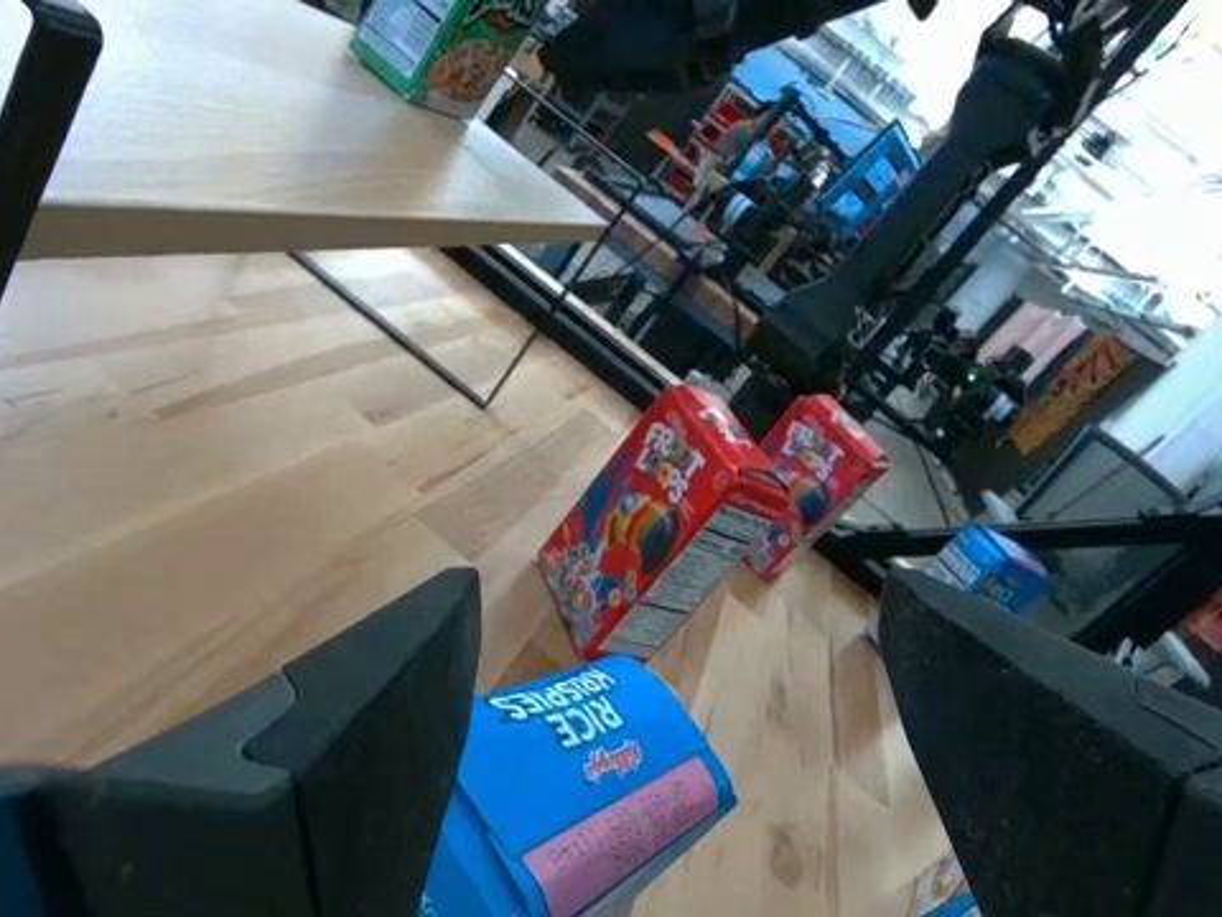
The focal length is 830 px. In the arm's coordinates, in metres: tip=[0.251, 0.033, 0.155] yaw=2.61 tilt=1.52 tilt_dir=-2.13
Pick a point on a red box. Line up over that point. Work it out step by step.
Red box: at (681, 505)
Where the gripper would land: (506, 824)
Error right in the picture ≈ 0.074 m
Error up in the picture ≈ 0.243 m
Picture right, in the arm's axes = (cos(yaw), sin(yaw)) = (cos(2.61), sin(2.61)) = (-0.862, 0.507)
Picture up, in the arm's axes = (-sin(yaw), cos(yaw)) = (-0.507, -0.862)
Move = error right · picture right + error up · picture up = 0.074 · (-0.862, 0.507) + 0.243 · (-0.507, -0.862) = (-0.187, -0.172) m
Target = tip + move = (0.251, 0.033) + (-0.187, -0.172) = (0.064, -0.139) m
Distance to move = √((-0.187)² + (-0.172)²) = 0.254 m
Lined up already (within 0.02 m)? 0.254 ≥ 0.02, so no
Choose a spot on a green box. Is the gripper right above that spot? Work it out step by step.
Green box: at (439, 47)
Where the gripper would land: (506, 824)
Error right in the picture ≈ -0.133 m
Error up in the picture ≈ 0.359 m
Picture right, in the arm's axes = (cos(yaw), sin(yaw)) = (cos(2.61), sin(2.61)) = (-0.862, 0.507)
Picture up, in the arm's axes = (-sin(yaw), cos(yaw)) = (-0.507, -0.862)
Move = error right · picture right + error up · picture up = -0.133 · (-0.862, 0.507) + 0.359 · (-0.507, -0.862) = (-0.067, -0.377) m
Target = tip + move = (0.251, 0.033) + (-0.067, -0.377) = (0.184, -0.344) m
Distance to move = √((-0.067)² + (-0.377)²) = 0.383 m
Lined up (within 0.02 m)? 0.383 ≥ 0.02, so no
